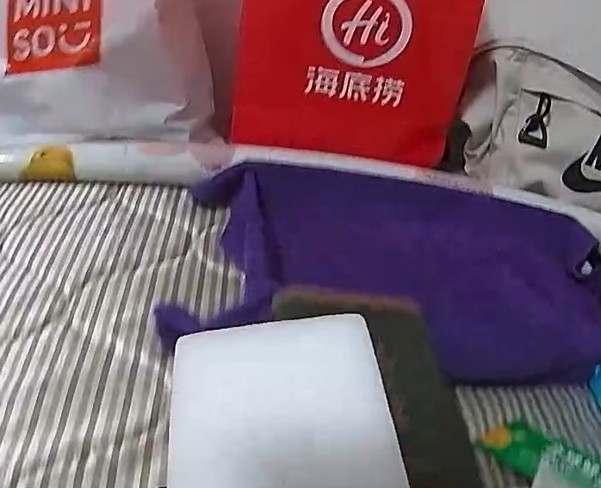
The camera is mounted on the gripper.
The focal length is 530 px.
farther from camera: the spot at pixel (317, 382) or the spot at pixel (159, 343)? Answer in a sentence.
That would be the spot at pixel (159, 343).
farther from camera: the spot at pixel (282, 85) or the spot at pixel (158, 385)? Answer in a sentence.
That would be the spot at pixel (282, 85).
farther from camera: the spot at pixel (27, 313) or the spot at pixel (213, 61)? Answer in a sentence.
That would be the spot at pixel (213, 61).
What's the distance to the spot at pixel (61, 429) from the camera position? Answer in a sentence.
The camera is 235 millimeters from the spot at pixel (61, 429).
